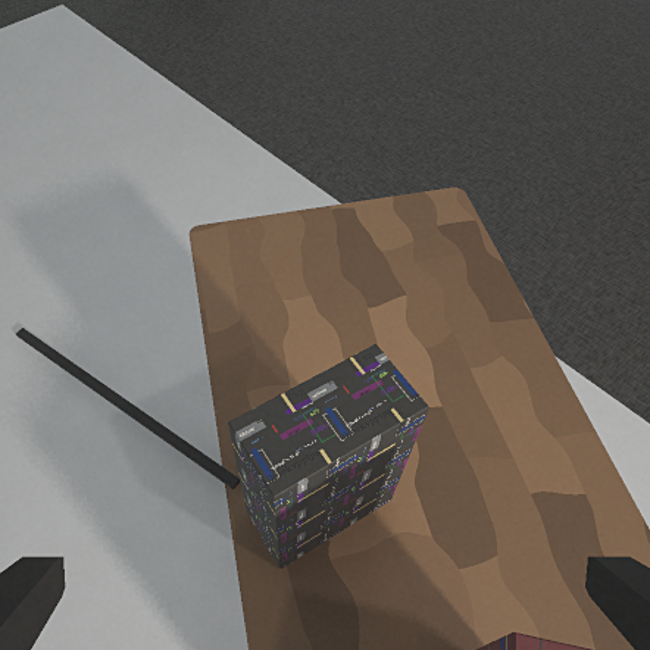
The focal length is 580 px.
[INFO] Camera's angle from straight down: 36°
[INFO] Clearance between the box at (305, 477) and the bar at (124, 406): 0.022 meters
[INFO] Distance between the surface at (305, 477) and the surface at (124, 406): 0.263 meters
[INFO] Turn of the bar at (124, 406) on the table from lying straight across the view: 33°
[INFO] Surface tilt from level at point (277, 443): 0°
